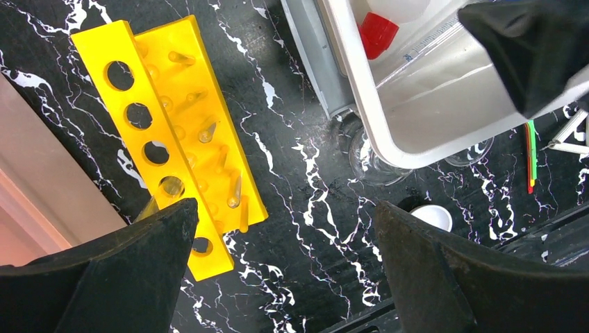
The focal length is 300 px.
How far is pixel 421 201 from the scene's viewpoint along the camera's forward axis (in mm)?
395

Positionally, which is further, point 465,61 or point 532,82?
point 465,61

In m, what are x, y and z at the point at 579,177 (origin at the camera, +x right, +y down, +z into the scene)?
(0.404, 0.012, 0.412)

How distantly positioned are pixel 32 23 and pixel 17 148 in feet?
0.414

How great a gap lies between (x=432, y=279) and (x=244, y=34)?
0.288 meters

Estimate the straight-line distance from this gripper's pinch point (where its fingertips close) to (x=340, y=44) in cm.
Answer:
10.5

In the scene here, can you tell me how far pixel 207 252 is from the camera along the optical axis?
284mm

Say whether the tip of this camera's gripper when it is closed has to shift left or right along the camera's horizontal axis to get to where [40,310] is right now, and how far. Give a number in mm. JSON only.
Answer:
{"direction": "left", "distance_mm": 45}

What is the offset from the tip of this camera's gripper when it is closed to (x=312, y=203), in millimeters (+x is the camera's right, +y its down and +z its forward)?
(32, 25, 229)

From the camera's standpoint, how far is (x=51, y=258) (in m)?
0.075

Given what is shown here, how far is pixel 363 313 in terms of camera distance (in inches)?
17.76

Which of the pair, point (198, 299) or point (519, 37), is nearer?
point (519, 37)

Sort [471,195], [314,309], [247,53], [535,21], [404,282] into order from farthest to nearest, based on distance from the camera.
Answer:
[314,309] → [471,195] → [247,53] → [535,21] → [404,282]

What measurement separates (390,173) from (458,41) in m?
0.164

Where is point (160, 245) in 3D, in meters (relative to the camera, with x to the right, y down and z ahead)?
(-0.046, 0.028, 0.108)

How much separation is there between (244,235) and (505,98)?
11.99 inches

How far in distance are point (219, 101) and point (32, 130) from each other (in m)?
0.175

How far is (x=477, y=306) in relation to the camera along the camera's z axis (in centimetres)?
6.8

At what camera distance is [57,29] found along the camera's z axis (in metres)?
0.284

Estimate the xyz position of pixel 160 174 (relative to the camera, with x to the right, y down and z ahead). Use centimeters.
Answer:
(-10.8, 0.4, 25.0)

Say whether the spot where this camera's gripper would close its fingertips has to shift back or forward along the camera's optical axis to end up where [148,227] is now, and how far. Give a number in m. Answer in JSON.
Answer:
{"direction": "back", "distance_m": 0.048}

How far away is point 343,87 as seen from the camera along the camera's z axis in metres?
0.204

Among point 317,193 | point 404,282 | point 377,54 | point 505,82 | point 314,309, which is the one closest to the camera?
point 404,282

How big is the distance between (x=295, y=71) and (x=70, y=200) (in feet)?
0.834

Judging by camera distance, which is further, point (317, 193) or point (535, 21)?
point (317, 193)

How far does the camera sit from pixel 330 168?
14.36 inches

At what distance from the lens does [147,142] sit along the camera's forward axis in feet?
0.800
